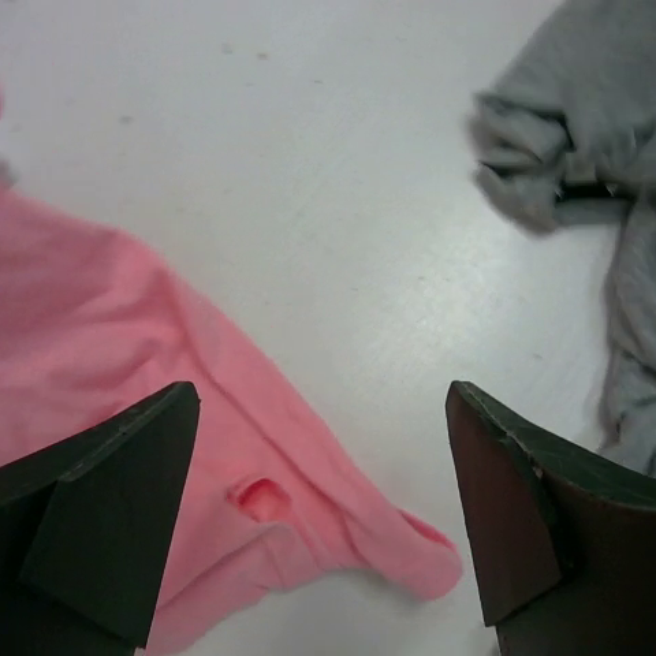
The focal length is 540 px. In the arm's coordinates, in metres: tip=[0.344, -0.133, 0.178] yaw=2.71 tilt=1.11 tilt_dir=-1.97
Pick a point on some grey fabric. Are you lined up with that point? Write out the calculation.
Grey fabric: at (644, 96)
Where the gripper would land, going straight down: (351, 426)
Gap right in the image: about 0.163 m
Gap up in the image: about 0.167 m
Image right, in the arm's axes = (cos(yaw), sin(yaw)) = (cos(2.71), sin(2.71)) = (-0.908, 0.418)
Image up, in the arm's axes = (-sin(yaw), cos(yaw)) = (-0.418, -0.908)
Move = gap right * image right + gap up * image up = 0.163 * (-0.908, 0.418) + 0.167 * (-0.418, -0.908) = (-0.218, -0.084) m
Goal = tip + move = (0.344, -0.133) + (-0.218, -0.084) = (0.126, -0.217) m
Distance to move = sqrt((-0.218)^2 + (-0.084)^2) = 0.234 m
Lined up (within 0.02 m)? 0.234 >= 0.02, so no
